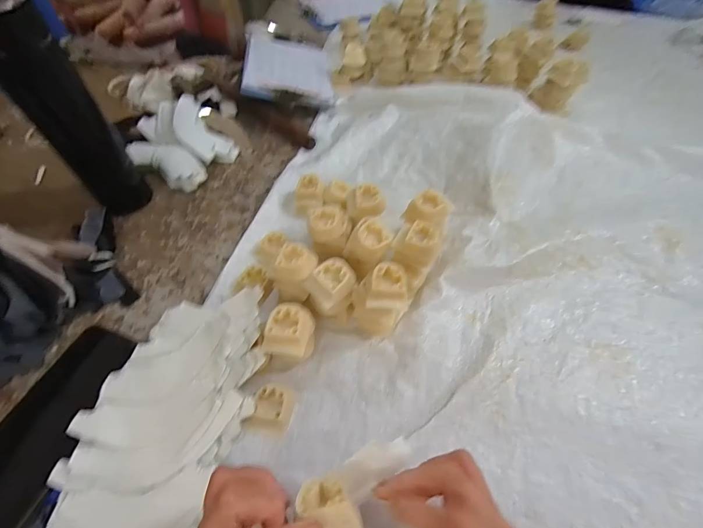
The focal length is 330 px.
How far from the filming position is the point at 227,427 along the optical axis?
280 mm

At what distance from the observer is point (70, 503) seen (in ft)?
0.839

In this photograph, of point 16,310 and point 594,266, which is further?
point 594,266

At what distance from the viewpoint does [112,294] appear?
14.48 inches

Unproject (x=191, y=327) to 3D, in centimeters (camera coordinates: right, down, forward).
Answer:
(-15.4, 6.1, 32.0)

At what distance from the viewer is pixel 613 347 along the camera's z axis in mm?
348

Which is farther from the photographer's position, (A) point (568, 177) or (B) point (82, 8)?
(B) point (82, 8)

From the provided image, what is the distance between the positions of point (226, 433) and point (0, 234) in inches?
11.70

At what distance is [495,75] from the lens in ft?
1.864

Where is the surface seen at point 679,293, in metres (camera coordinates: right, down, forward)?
(0.384, 0.034, 0.390)

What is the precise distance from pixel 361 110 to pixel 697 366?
53.3cm

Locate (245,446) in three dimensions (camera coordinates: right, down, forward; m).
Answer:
(-0.091, 0.157, 0.286)

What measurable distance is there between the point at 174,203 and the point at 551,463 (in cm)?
51.2

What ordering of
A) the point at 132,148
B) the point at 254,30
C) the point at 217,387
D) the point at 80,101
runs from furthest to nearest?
the point at 254,30 → the point at 132,148 → the point at 80,101 → the point at 217,387

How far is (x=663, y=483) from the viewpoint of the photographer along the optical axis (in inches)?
11.13

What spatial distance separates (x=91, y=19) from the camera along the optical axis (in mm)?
578

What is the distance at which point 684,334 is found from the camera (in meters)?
0.358

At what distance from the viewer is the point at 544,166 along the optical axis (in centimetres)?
49.3

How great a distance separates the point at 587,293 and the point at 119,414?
49.1 centimetres

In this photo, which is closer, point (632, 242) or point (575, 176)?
point (632, 242)

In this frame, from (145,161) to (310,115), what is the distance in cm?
25.9

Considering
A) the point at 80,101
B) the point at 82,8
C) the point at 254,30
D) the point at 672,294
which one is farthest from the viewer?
the point at 254,30

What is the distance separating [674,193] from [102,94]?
0.916m
